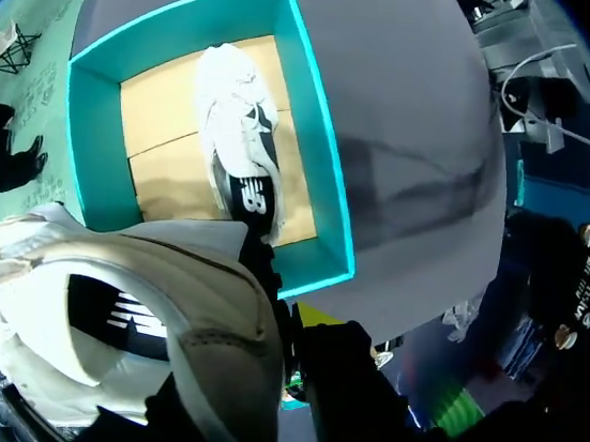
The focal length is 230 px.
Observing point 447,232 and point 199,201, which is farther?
point 447,232

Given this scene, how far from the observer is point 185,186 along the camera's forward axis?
0.320 metres

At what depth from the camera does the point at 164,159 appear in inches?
11.97

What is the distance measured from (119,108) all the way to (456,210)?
70.3 cm

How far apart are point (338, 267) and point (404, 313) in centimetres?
33.6

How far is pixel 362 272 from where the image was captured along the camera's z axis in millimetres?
415

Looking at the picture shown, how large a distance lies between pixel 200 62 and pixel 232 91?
0.079 m

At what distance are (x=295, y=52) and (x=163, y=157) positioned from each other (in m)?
0.247

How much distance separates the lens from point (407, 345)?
151.4cm

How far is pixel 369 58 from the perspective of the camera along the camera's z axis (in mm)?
316

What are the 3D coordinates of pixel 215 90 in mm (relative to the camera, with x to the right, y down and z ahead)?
(-92, -155, 224)

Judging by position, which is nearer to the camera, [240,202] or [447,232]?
[240,202]

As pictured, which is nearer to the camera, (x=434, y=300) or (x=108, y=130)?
(x=108, y=130)

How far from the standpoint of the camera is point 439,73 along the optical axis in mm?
338

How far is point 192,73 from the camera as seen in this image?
276mm

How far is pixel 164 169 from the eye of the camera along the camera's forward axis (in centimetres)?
30.8

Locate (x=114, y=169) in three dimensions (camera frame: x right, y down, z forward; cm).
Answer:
(-26.4, -7.6, 24.8)
